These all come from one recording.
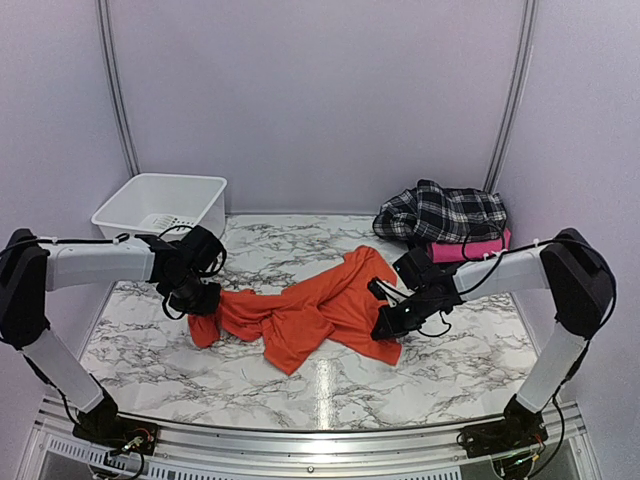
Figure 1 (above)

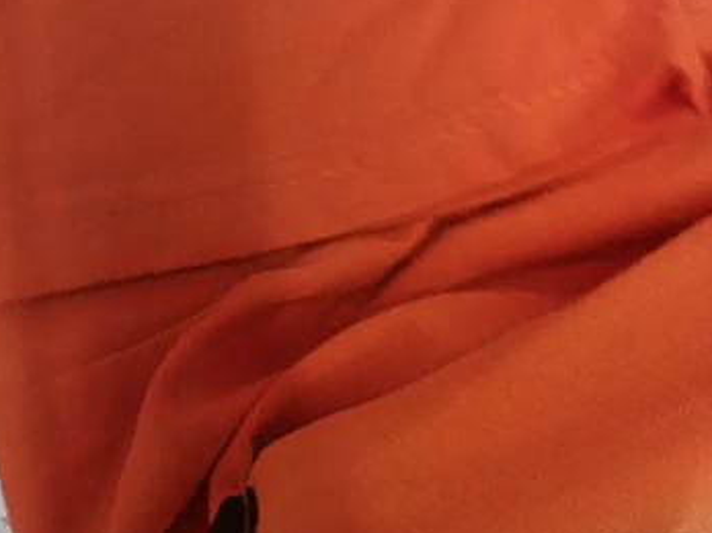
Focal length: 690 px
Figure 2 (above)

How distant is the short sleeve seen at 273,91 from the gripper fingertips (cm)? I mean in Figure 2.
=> ~7.7 centimeters.
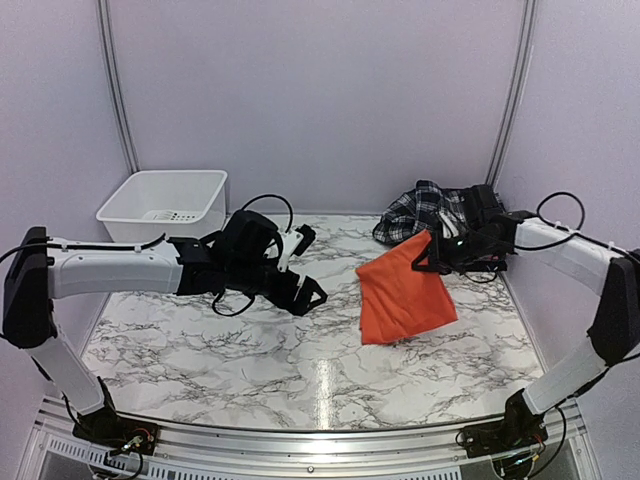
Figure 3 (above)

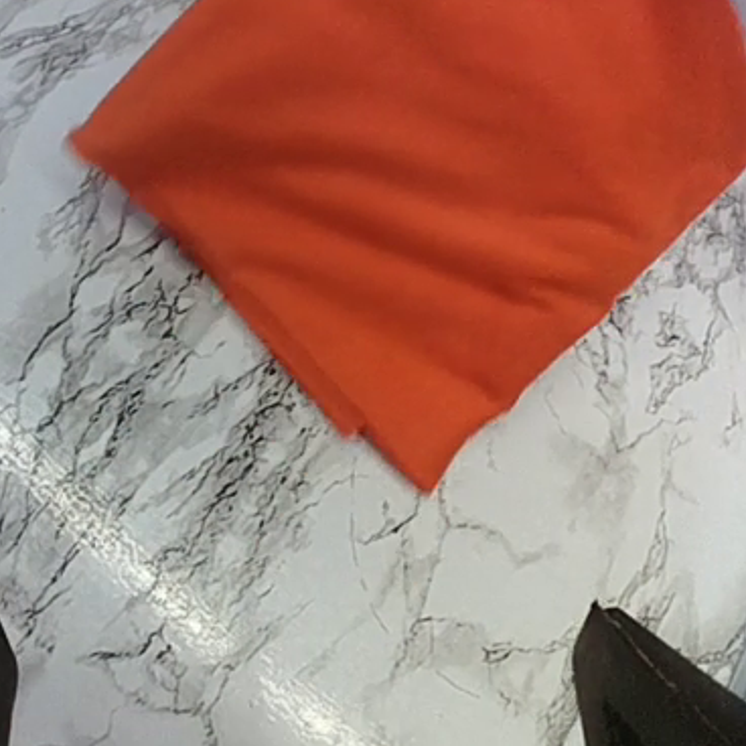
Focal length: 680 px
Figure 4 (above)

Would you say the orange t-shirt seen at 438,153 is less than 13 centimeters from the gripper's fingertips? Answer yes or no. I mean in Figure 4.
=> No.
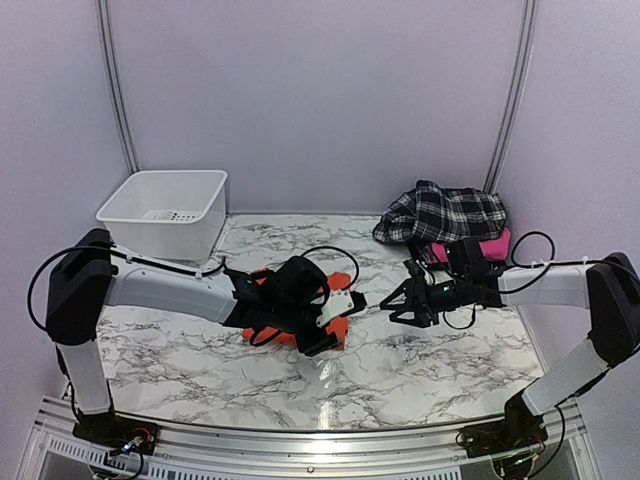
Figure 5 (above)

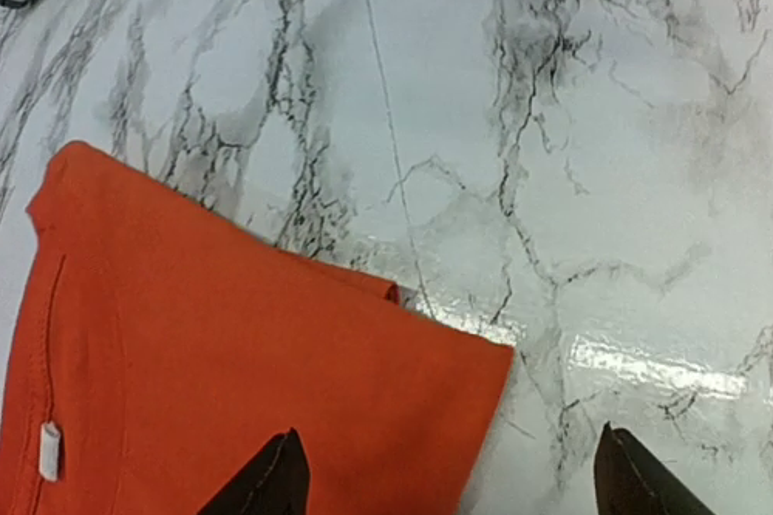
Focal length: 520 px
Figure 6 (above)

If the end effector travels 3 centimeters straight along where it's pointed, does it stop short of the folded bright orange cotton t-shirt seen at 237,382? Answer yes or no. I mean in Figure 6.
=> Yes.
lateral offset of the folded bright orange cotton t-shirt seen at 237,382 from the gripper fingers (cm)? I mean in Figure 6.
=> Left: 7.0 centimeters.
